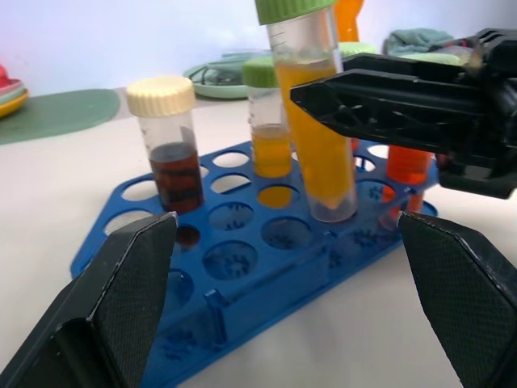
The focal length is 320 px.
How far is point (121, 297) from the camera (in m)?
0.06
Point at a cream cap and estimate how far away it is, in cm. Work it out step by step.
Location: (166, 96)
Edges: (127, 99), (194, 95)
Span in pixels = √((194 − 127)² + (99 − 95)²) = 67 px
Actual span ≈ 3.2 cm
Depth = focal length × actual span ÷ span in pixels = 320 × 3.2 ÷ 67 = 15.3 cm
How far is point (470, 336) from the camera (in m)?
0.07
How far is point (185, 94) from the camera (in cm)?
15.9
